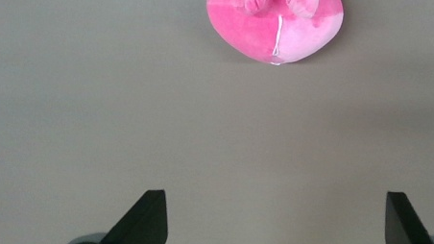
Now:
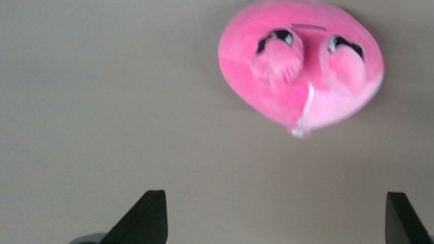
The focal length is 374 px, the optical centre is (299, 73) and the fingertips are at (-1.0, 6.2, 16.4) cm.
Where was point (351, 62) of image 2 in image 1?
out of view
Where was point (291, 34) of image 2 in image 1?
out of view
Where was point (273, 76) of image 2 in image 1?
[247, 0]
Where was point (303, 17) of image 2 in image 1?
out of view
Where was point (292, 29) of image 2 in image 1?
out of view
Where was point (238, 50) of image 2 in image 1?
out of view
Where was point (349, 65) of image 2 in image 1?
out of view
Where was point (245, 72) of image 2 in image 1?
[228, 12]
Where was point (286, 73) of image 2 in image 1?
out of view
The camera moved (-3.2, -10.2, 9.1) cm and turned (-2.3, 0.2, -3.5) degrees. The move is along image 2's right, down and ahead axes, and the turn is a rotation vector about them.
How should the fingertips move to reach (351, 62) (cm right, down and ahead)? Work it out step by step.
Same point in image 1: out of view, so can't triangulate
Depth by eye: about 33.0 cm
Right of the camera = (x - centre x) * depth / focal length = (351 - 299) * 33.0 / 374 = 4.6 cm
Down from the camera = (y - centre y) * depth / focal length = (62 - 73) * 33.0 / 374 = -1.0 cm
From the fingertips = (right, down, depth) - fingertips = (4.6, -1.0, 33.0) - (-1.0, 6.2, 16.4) = (5.6, -7.2, 16.6) cm
Would the fingertips close on that exact spot? no
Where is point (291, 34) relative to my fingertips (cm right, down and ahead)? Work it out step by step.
Same point in image 1: out of view, so can't triangulate
Depth by eye: about 33.8 cm
Right of the camera = (x - centre x) * depth / focal length = (291 - 299) * 33.8 / 374 = -0.7 cm
Down from the camera = (y - centre y) * depth / focal length = (34 - 73) * 33.8 / 374 = -3.5 cm
From the fingertips = (right, down, depth) - fingertips = (-0.7, -3.5, 33.8) - (-1.0, 6.2, 16.4) = (0.3, -9.7, 17.4) cm
Would the fingertips close on that exact spot? no
